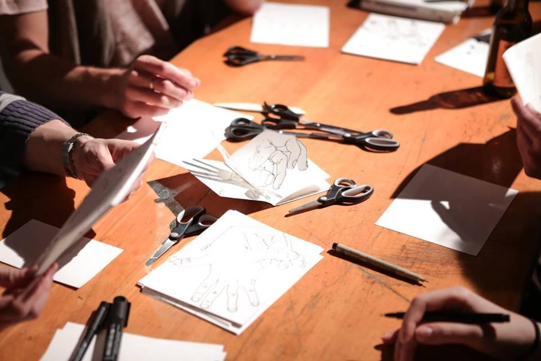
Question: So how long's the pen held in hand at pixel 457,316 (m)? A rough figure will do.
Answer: 0.14 metres

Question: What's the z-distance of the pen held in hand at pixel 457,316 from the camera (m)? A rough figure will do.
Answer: 0.94 metres

